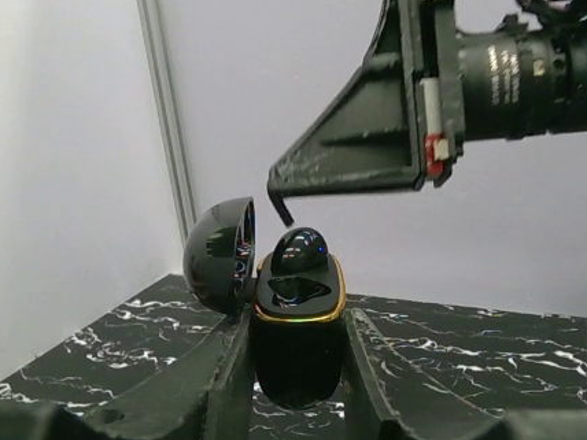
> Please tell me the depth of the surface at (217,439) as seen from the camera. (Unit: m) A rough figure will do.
The camera is 0.08 metres from the surface at (217,439).
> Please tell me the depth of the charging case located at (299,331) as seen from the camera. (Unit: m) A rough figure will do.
The camera is 0.12 metres from the charging case located at (299,331).
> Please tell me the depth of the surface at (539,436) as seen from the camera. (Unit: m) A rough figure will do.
The camera is 0.03 metres from the surface at (539,436).
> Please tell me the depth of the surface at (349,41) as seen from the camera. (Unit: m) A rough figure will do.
The camera is 0.80 metres from the surface at (349,41).
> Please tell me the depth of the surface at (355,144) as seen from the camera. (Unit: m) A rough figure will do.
The camera is 0.29 metres from the surface at (355,144).
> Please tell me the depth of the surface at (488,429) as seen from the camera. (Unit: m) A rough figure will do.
The camera is 0.04 metres from the surface at (488,429).
